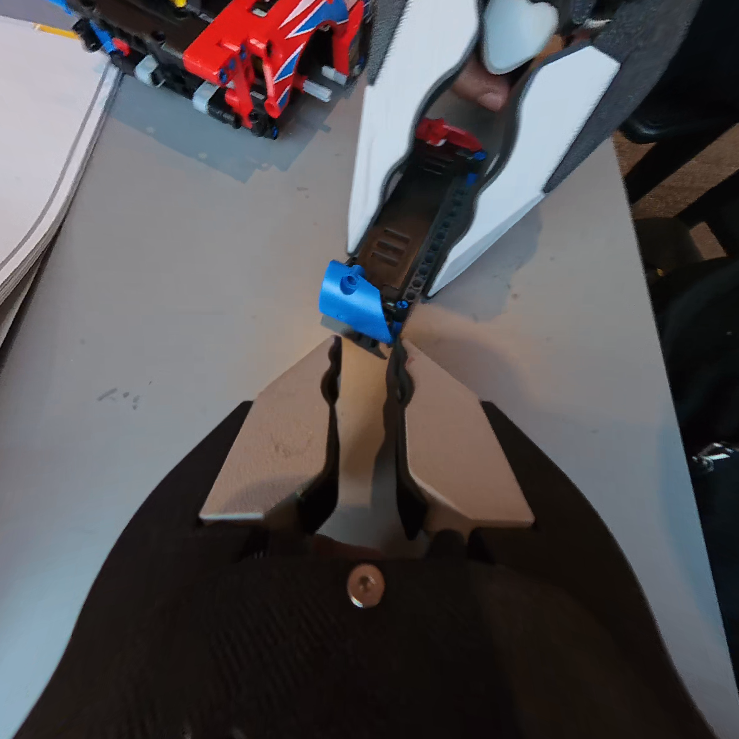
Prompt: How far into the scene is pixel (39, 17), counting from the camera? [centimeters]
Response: 18.0 cm.

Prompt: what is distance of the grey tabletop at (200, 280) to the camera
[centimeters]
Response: 15.7 cm.

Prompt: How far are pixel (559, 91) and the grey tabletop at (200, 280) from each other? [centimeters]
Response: 16.9 cm.

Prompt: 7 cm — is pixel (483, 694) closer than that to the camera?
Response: Yes.

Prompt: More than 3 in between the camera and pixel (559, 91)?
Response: Yes.

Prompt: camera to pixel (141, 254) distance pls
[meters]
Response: 0.156 m.

